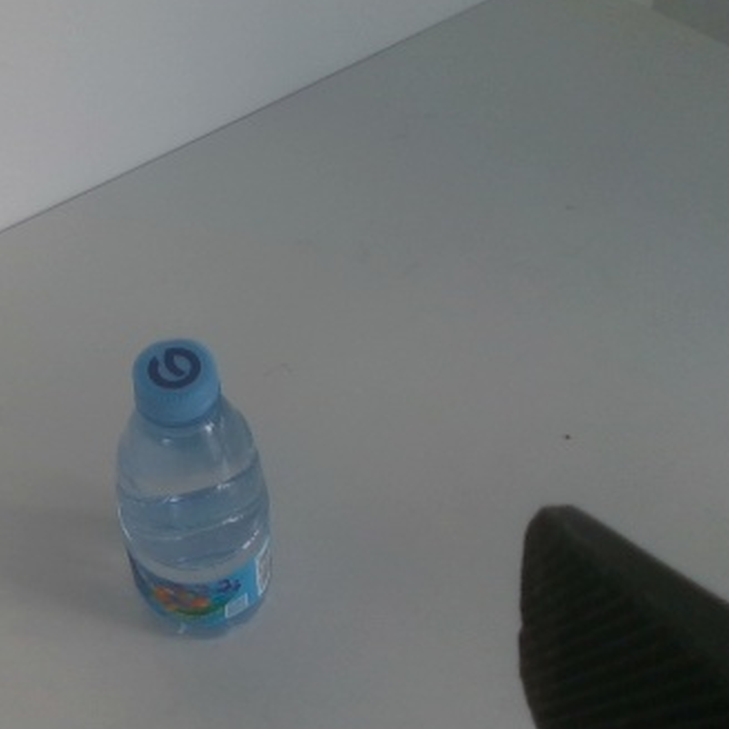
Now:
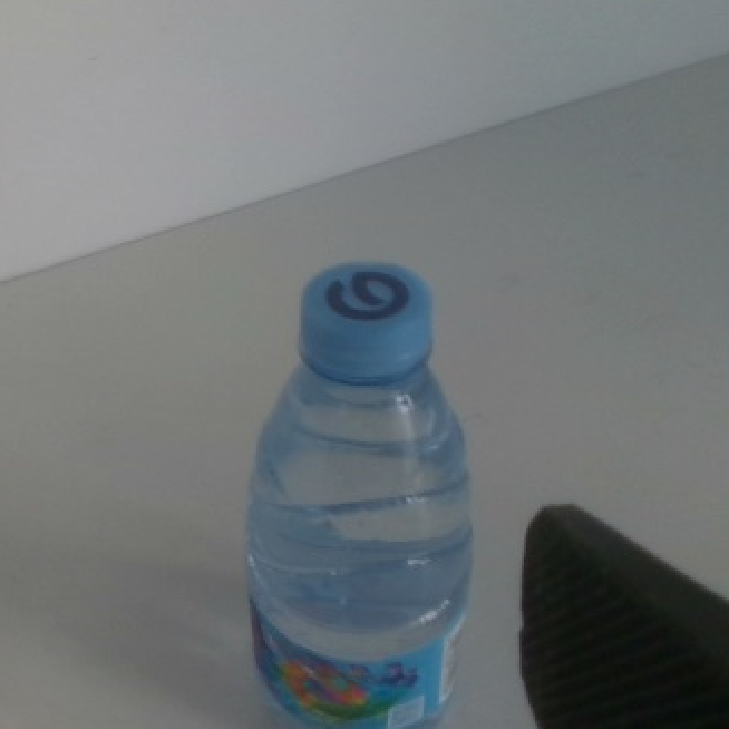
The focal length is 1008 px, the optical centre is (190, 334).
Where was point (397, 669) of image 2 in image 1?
[226, 583]
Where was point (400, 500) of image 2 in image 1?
[214, 488]
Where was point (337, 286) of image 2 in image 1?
[155, 362]
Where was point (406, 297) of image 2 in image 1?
[199, 365]
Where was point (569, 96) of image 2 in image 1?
[355, 54]
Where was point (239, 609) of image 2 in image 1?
[121, 542]
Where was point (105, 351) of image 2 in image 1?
out of view
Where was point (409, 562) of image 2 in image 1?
[225, 521]
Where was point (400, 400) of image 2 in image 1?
[207, 427]
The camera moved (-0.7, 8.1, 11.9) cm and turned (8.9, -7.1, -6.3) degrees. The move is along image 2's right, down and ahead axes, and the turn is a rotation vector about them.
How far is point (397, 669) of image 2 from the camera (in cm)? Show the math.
In image 1: (226, 583)
Lens distortion: small
With the camera's turn undone = (226, 583) rotated by (-8.9, 7.1, 6.3) degrees = (319, 771)
Parallax in y = 771 - 669 = 102 px
Pixels from centre = 771 - 334 = 437 px
Depth = (focal length * move down - pixels from centre * move ahead) / parallax = (1008 * 8.1 - 437 * 11.9) / 102 = (8164.8 - 5200.3) / 102 = 2964.5 / 102 = 29.1 cm
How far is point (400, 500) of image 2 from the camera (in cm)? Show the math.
In image 1: (214, 488)
Lens distortion: small
With the camera's turn undone = (214, 488) rotated by (-8.9, 7.1, 6.3) degrees = (316, 665)
Parallax in y = 665 - 500 = 165 px
Pixels from centre = 665 - 334 = 331 px
Depth = (focal length * move down - pixels from centre * move ahead) / parallax = (1008 * 8.1 - 331 * 11.9) / 165 = (8164.8 - 3938.9) / 165 = 4225.9 / 165 = 25.6 cm
